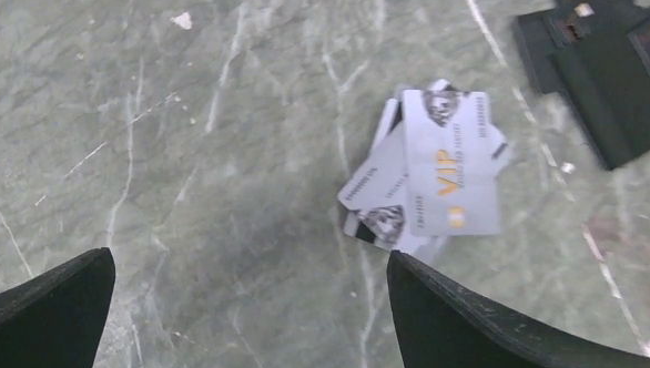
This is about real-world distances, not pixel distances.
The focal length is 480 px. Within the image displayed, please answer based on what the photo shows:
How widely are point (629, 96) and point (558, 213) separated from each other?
0.09m

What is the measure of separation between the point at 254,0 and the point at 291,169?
0.11m

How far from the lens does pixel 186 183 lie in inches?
10.48

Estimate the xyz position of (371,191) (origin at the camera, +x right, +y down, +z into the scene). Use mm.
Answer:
(25, 4, 275)

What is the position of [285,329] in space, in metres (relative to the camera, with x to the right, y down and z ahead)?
(-0.023, 0.082, 0.266)

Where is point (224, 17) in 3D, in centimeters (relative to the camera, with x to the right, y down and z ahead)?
(-6.1, -10.1, 28.8)

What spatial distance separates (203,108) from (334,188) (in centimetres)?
9.0

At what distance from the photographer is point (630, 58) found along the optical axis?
0.34 metres

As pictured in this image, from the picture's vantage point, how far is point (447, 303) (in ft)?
0.34

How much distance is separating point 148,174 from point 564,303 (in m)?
0.26

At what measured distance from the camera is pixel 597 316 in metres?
0.32

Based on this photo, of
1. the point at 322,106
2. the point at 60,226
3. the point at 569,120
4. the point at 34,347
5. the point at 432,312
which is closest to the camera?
the point at 34,347

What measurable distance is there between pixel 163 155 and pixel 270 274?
9.1cm

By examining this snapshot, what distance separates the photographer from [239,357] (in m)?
0.26

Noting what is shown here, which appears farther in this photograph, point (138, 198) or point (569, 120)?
point (569, 120)

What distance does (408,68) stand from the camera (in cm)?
31.2

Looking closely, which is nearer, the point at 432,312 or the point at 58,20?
the point at 432,312

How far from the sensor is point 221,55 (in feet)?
0.93

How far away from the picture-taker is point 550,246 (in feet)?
1.03

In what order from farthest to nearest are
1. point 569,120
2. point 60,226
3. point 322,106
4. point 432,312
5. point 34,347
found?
point 569,120 > point 322,106 > point 60,226 > point 432,312 > point 34,347

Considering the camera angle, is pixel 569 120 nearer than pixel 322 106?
No

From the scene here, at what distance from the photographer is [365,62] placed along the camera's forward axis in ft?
1.00

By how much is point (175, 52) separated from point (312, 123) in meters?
0.09
